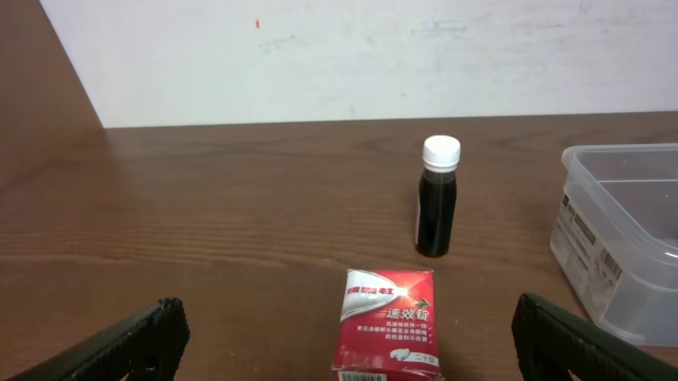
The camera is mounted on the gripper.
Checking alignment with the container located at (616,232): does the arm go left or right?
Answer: Right
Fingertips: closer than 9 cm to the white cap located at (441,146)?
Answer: No
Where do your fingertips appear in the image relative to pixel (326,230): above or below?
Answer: Below
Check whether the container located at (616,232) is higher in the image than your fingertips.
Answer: Yes
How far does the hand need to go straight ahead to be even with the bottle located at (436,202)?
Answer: About 19.3 cm
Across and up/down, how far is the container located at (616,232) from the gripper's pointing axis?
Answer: 18.7 cm right, 5.4 cm down
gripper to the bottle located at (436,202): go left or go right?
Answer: Right
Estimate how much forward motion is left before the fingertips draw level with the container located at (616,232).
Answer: About 12.4 cm
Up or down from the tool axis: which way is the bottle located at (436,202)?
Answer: Down
